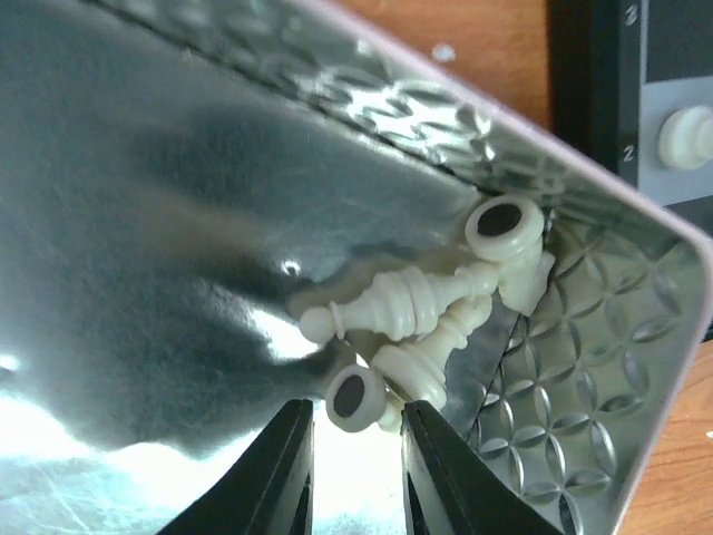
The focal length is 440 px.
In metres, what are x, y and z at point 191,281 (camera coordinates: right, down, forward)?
(-0.035, 0.003, 0.095)

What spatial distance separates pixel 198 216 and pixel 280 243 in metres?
0.018

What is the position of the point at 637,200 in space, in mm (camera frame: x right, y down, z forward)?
(46, -11, 69)

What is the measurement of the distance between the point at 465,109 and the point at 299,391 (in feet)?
0.249

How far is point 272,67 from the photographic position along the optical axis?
0.081 m

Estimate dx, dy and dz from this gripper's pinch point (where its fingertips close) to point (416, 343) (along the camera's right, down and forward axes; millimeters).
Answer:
(13, -17, 6)

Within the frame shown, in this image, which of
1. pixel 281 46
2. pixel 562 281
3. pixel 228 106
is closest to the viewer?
pixel 281 46

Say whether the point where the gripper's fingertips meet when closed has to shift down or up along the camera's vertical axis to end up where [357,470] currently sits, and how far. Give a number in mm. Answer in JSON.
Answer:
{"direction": "down", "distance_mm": 20}

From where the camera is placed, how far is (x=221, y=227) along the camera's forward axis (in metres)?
0.095

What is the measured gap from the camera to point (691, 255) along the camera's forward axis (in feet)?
0.264

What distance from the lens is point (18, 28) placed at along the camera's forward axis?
3.04 inches

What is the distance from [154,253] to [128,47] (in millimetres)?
40

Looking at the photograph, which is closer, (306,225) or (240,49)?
(240,49)

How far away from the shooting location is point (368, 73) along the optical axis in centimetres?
6.3

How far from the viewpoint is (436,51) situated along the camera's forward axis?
105 millimetres

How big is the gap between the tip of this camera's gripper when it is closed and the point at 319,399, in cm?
1.8

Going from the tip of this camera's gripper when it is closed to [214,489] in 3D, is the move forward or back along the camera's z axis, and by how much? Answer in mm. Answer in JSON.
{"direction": "back", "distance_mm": 36}

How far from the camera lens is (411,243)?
4.32 inches

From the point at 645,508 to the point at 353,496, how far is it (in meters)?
0.126

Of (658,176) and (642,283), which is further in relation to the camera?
(658,176)

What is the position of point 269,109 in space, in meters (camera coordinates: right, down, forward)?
(-0.018, -0.034, 0.093)

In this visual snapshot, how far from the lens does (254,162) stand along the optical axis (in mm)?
94

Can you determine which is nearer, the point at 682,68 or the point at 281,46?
the point at 281,46

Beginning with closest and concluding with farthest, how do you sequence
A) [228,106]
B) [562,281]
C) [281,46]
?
1. [281,46]
2. [228,106]
3. [562,281]

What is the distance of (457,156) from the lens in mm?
92

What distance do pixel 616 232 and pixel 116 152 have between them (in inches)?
4.19
